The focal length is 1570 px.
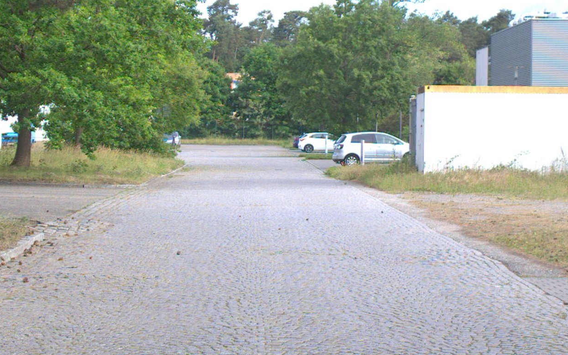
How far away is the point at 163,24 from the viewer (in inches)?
1763

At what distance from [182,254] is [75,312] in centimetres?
629

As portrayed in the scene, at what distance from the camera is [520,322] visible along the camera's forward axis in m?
13.1

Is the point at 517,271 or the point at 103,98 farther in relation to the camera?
the point at 103,98

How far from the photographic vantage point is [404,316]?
43.8 feet

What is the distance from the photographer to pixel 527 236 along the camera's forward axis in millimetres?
23884

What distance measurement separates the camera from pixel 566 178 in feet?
137

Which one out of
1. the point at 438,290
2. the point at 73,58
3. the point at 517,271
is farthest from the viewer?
the point at 73,58

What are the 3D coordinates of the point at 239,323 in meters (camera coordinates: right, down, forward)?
(-0.35, 1.16, 12.60)

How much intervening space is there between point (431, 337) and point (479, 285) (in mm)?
4347

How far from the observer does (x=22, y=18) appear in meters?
42.8

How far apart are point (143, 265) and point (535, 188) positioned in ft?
76.0

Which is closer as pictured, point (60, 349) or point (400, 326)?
point (60, 349)

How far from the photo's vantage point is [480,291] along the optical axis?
51.6 ft

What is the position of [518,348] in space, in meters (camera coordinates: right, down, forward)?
(1.70, 1.23, 11.49)

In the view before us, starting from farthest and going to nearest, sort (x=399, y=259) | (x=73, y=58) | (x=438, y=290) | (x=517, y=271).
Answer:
(x=73, y=58) > (x=399, y=259) > (x=517, y=271) > (x=438, y=290)

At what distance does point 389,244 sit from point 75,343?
417 inches

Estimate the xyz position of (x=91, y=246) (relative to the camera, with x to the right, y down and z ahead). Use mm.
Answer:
(-2551, 910, 20730)

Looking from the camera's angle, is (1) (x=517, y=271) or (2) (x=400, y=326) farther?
(1) (x=517, y=271)

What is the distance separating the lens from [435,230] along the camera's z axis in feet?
83.2

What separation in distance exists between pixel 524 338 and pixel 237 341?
2256 mm

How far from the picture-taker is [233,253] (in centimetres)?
1976

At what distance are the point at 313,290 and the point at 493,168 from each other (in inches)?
1147
